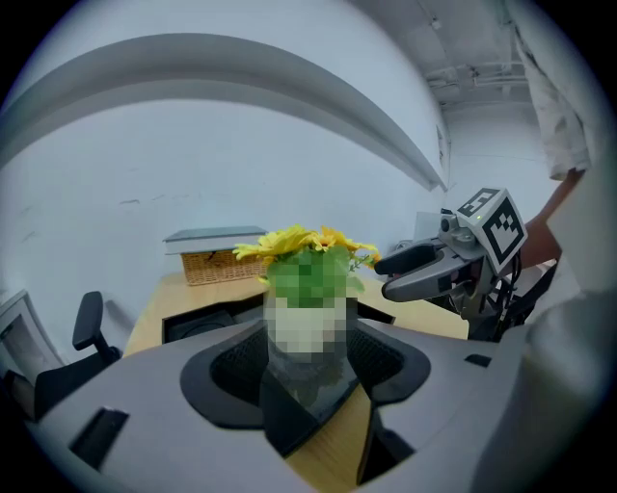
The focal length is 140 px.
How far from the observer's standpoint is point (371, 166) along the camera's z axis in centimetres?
78.8

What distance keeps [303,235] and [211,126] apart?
20.79 inches

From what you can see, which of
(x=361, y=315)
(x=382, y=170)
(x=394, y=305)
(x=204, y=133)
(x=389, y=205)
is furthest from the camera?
(x=389, y=205)

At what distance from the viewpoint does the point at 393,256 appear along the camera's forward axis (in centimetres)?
20.9

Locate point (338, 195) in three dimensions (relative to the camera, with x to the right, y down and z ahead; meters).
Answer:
(0.147, -0.256, 0.691)

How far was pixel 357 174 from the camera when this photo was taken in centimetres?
73.1

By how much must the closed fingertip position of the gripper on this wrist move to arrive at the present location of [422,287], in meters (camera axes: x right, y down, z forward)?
(0.110, -0.012, 0.016)

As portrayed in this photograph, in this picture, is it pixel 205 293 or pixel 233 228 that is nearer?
pixel 205 293

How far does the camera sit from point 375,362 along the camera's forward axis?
2.78 inches

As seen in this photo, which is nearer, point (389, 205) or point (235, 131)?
point (235, 131)

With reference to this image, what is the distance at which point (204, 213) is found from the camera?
15.82 inches

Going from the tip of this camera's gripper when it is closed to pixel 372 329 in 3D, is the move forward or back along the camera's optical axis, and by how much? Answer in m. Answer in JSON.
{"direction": "back", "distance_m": 0.027}

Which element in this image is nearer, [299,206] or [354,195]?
[299,206]

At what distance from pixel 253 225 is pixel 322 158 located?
1.401ft

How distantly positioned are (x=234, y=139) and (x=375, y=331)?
1.970 feet

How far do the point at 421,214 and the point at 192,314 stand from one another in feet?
4.038

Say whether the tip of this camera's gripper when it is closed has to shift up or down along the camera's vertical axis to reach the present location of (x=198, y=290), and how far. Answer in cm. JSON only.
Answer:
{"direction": "down", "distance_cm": 5.6}

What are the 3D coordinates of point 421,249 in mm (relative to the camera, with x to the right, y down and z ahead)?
(177, 4, 196)

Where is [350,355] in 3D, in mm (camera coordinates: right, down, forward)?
(32, 86, 97)

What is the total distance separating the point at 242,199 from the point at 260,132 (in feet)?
0.856

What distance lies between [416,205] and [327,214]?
1278mm

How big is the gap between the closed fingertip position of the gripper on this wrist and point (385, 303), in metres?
0.276

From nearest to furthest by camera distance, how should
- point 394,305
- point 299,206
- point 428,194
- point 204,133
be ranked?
point 394,305
point 204,133
point 299,206
point 428,194

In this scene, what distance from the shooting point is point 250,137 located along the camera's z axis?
16.40 inches

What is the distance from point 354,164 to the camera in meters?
0.706

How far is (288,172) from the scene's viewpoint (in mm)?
527

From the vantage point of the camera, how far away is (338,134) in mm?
610
